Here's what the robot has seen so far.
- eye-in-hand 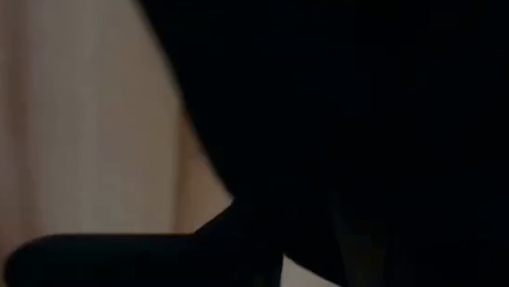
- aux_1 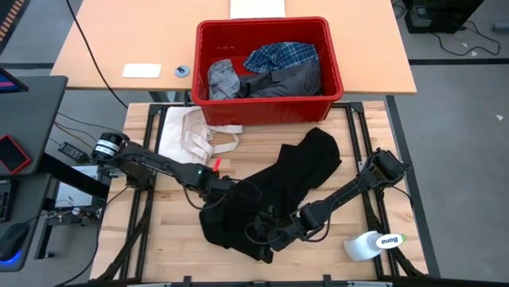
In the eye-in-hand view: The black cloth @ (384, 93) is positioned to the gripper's right.
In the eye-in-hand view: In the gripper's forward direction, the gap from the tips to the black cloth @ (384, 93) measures 3.6 cm.
